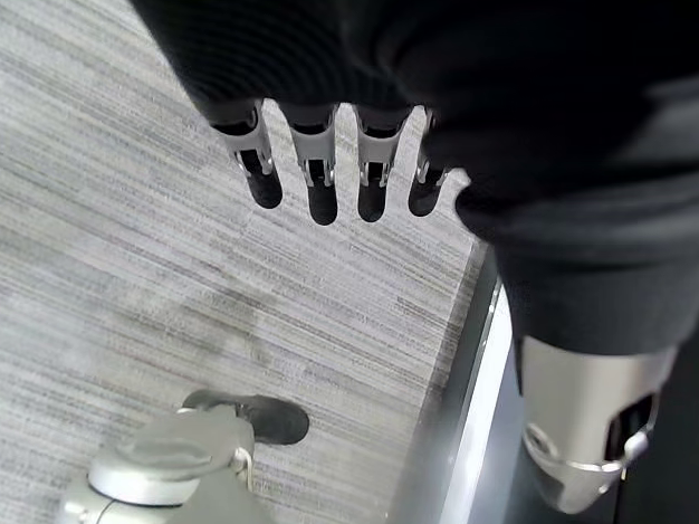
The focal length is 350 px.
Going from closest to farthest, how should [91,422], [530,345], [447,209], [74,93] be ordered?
[530,345], [91,422], [74,93], [447,209]

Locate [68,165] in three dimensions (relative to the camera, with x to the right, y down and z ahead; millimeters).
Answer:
(-376, -128, 490)

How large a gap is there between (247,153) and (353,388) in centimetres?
47.0

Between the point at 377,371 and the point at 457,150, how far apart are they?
0.536 metres

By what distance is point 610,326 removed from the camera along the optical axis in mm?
54

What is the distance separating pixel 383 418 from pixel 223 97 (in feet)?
1.802

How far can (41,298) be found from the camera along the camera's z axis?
0.456 m

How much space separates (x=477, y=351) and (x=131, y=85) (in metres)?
0.630

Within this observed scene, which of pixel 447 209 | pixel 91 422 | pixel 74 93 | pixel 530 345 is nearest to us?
pixel 530 345

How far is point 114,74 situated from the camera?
0.528m

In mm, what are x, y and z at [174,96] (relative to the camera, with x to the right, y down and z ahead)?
(-260, -245, 546)

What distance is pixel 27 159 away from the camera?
0.477 meters

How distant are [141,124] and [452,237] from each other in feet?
1.733

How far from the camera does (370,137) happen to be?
14.4 cm

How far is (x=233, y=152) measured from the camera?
13.9 centimetres

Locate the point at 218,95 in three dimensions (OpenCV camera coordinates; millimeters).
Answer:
(-29, -37, 81)

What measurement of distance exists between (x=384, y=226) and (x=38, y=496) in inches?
23.30

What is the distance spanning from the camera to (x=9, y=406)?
42.4 cm

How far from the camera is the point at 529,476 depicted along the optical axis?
17.23 inches

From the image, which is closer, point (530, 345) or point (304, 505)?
point (530, 345)

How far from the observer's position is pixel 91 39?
53.0cm

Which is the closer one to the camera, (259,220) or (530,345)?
(530,345)

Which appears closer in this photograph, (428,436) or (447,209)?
(428,436)
